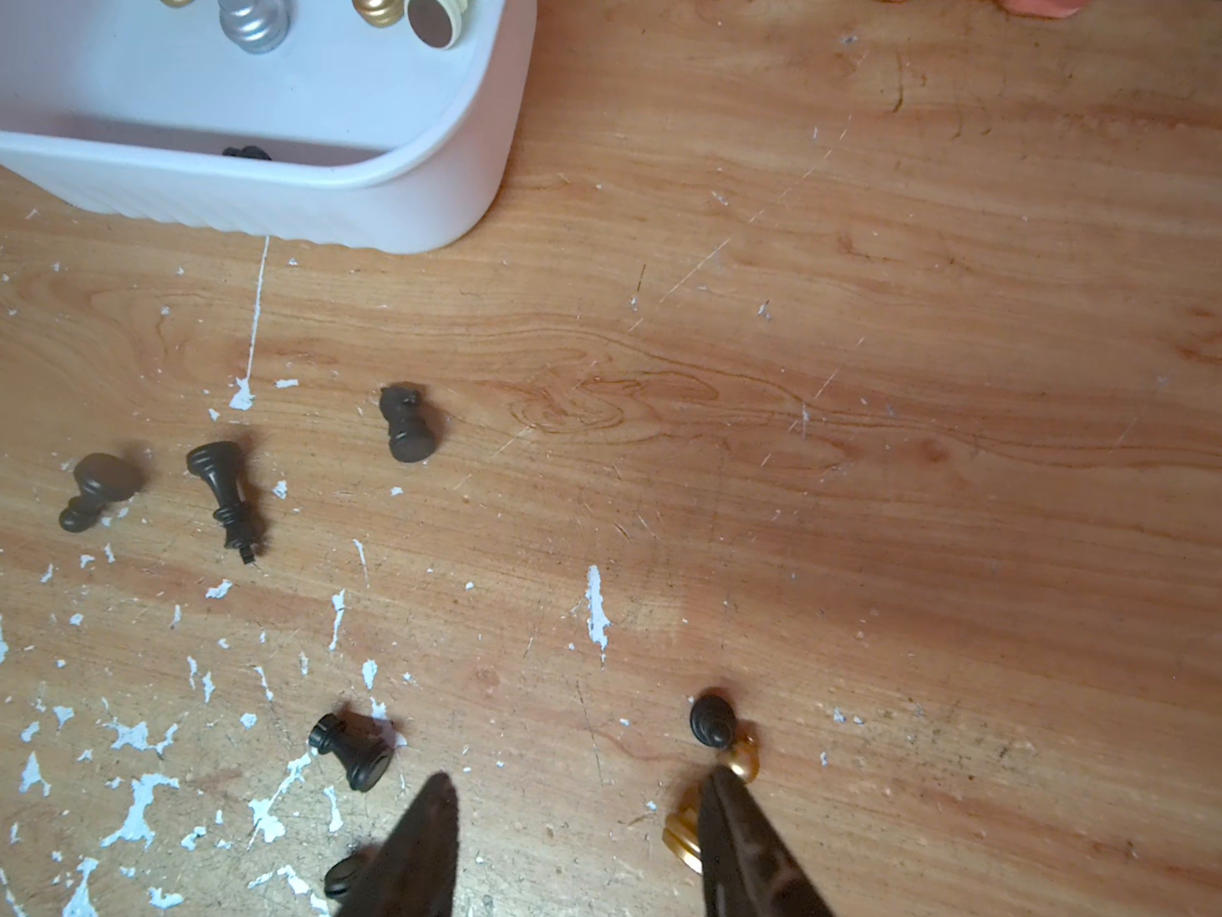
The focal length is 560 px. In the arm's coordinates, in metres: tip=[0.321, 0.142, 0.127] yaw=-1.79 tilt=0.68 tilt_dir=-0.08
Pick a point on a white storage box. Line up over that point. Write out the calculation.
White storage box: at (101, 90)
Going straight down, the gripper lands at: (619, 697)
Gap right in the image ≈ -0.255 m
Gap up in the image ≈ 0.260 m
Image right, in the arm's axes = (cos(yaw), sin(yaw)) = (cos(-1.79), sin(-1.79)) = (-0.217, -0.976)
Image up, in the arm's axes = (-sin(yaw), cos(yaw)) = (0.976, -0.217)
Move = gap right × image right + gap up × image up = -0.255 × (-0.217, -0.976) + 0.260 × (0.976, -0.217) = (0.309, 0.192) m
New position = tip + move = (0.321, 0.142) + (0.309, 0.192) = (0.630, 0.334) m
Length of the move = √(0.309² + 0.192²) = 0.364 m
Already lined up (within 0.02 m)? 0.364 ≥ 0.02, so no
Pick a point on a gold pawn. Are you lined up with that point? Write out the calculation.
Gold pawn: at (680, 832)
Going straight down, the gripper lands at: (619, 697)
Gap right in the image ≈ 0.022 m
Gap up in the image ≈ -0.037 m
Image right, in the arm's axes = (cos(yaw), sin(yaw)) = (cos(-1.79), sin(-1.79)) = (-0.217, -0.976)
Image up, in the arm's axes = (-sin(yaw), cos(yaw)) = (0.976, -0.217)
Move = gap right × image right + gap up × image up = 0.022 × (-0.217, -0.976) + (-0.037) × (0.976, -0.217) = (-0.041, -0.013) m
New position = tip + move = (0.321, 0.142) + (-0.041, -0.013) = (0.280, 0.129) m
Length of the move = √((-0.041)² + (-0.013)²) = 0.043 m
Lined up (within 0.02 m)? 0.043 ≥ 0.02, so no
